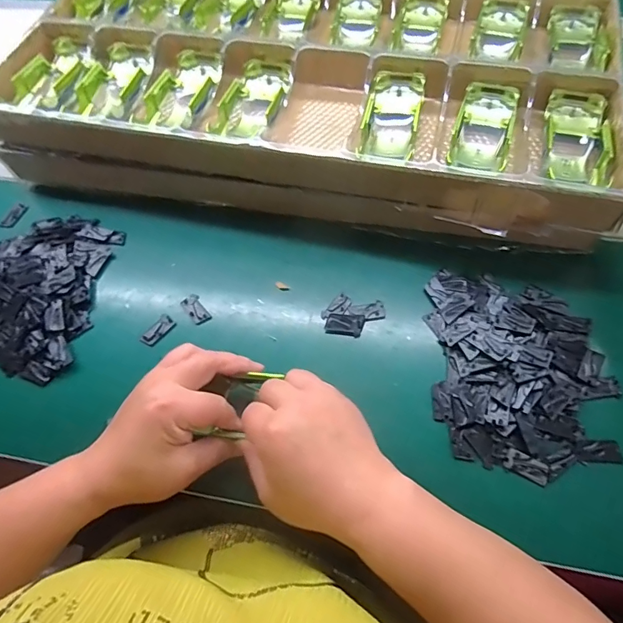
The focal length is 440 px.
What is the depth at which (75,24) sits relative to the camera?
529 millimetres

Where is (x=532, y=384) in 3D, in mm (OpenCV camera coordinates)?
(188, 62, 369)

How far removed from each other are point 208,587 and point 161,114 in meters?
0.44

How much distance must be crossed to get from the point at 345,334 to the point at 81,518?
0.811ft

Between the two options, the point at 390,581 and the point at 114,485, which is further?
the point at 114,485

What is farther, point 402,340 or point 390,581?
point 402,340

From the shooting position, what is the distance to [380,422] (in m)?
0.40

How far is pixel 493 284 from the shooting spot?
1.384 ft

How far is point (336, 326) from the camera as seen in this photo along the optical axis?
0.43 meters

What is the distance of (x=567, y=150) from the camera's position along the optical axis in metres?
0.41

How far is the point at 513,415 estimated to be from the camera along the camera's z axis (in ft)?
1.19

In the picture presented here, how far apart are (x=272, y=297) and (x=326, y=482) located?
0.21m

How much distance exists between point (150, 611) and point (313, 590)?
8.9 cm

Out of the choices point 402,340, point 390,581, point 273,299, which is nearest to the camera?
point 390,581

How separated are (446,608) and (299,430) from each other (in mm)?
140

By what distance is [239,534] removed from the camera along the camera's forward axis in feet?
1.24

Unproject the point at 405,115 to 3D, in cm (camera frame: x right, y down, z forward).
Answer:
(9.9, -20.4, 44.6)

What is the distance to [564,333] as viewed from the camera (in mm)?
390

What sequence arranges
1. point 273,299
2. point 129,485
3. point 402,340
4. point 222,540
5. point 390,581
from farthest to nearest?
point 273,299, point 402,340, point 222,540, point 129,485, point 390,581

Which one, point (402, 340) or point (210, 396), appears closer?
point (210, 396)

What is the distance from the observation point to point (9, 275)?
486mm

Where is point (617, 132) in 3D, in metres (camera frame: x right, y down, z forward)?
(0.276, -0.161, 0.373)

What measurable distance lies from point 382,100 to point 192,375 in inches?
13.11
